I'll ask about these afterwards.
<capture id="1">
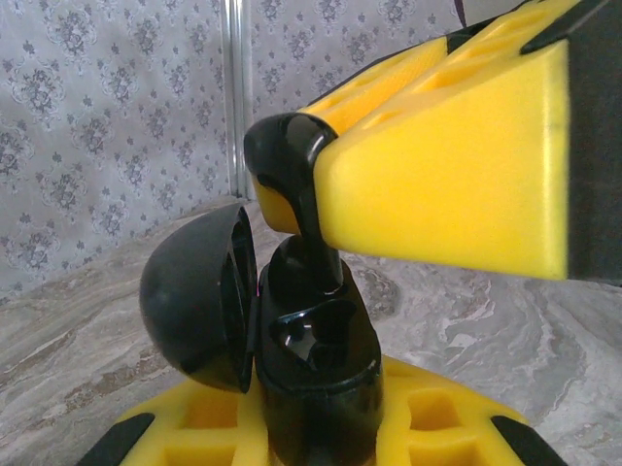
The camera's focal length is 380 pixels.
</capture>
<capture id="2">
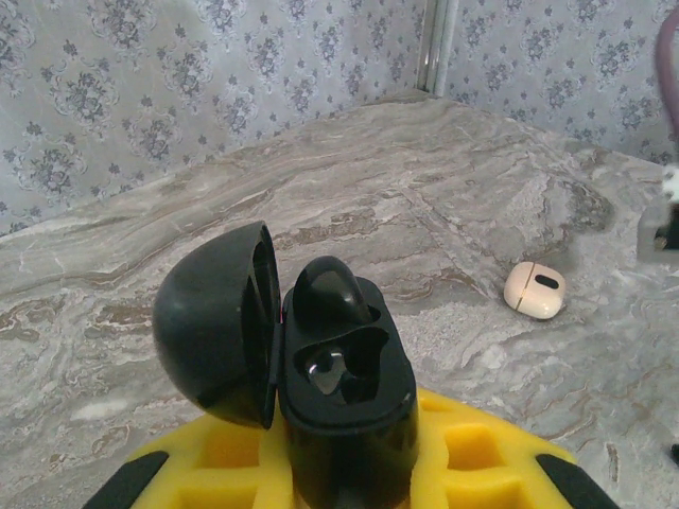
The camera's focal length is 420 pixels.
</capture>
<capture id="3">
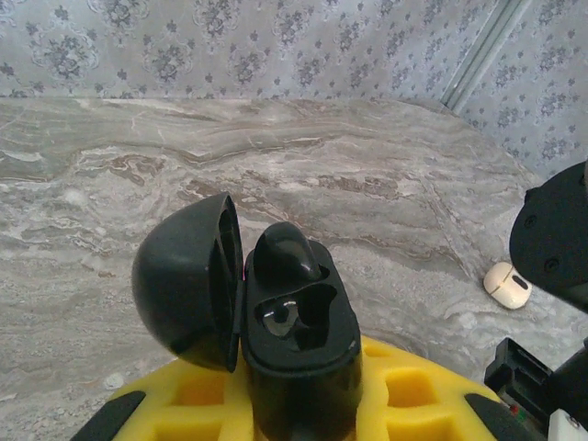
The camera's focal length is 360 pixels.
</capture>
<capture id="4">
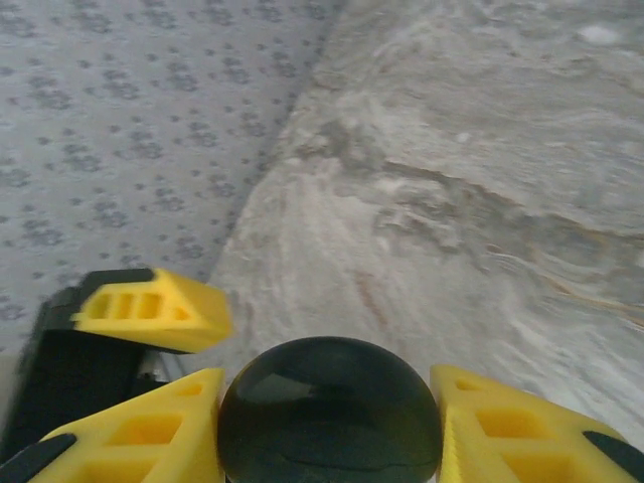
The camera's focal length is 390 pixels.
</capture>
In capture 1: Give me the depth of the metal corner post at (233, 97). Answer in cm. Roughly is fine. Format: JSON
{"value_cm": 77}

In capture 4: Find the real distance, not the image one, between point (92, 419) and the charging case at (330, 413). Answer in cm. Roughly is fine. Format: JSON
{"value_cm": 4}

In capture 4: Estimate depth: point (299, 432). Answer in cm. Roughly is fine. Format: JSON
{"value_cm": 7}

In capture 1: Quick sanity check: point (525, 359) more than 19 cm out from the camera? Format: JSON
{"value": true}

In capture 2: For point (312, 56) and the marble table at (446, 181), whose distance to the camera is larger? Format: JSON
{"value": "point (312, 56)"}

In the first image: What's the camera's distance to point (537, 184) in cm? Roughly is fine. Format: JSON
{"value_cm": 5}

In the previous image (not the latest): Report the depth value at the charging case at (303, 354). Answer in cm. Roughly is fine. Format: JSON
{"value_cm": 6}

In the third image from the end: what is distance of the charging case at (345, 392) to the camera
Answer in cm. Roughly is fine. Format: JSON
{"value_cm": 7}

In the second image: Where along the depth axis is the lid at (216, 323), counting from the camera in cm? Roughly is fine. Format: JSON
{"value_cm": 6}

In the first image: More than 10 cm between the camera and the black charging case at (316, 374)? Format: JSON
{"value": false}

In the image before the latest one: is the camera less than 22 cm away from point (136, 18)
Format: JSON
{"value": false}

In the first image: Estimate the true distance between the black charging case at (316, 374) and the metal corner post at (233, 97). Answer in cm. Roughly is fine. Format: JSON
{"value_cm": 79}

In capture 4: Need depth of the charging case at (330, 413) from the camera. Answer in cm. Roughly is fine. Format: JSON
{"value_cm": 7}

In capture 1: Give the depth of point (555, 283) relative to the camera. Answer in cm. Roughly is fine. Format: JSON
{"value_cm": 54}

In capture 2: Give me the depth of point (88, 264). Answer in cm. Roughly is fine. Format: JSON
{"value_cm": 38}

